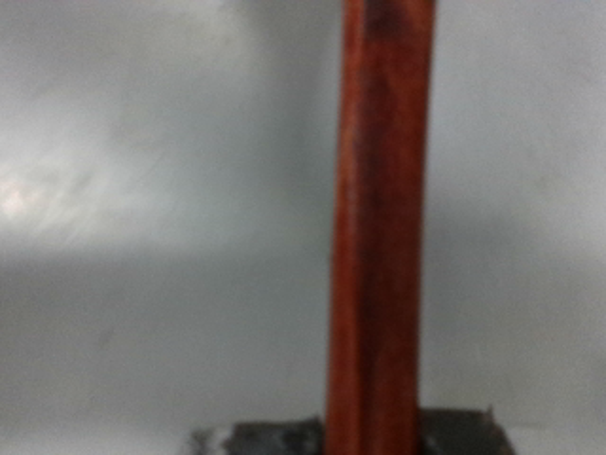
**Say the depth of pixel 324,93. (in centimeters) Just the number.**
9.8

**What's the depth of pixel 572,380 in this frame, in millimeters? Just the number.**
117

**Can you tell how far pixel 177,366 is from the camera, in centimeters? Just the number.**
10.2

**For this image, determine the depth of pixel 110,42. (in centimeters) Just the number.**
9.1

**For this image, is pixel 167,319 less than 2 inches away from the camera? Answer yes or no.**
No.

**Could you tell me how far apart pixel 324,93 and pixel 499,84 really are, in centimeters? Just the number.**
3.2

